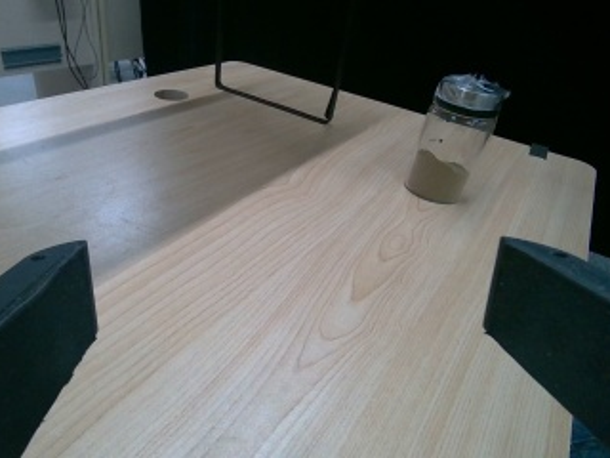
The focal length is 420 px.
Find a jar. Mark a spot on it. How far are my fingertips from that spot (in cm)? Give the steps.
Where the fingertips would meet: pixel (281, 257), depth ≈ 11.4 cm
Jar: pixel (452, 142), depth ≈ 40.4 cm
Forward = object depth - fingertip depth = 40.4 - 11.4 = 29.0 cm
Right of the fingertips ≈ 19.2 cm
Down from the fingertips ≈ -9.3 cm
Straight-line distance = √(forward² + right² + down²) = √(29.0² + 19.2² + (-9.3)²) = 36.0 cm
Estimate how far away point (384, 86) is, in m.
1.23
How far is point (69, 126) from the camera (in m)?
0.51
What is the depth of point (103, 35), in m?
1.62
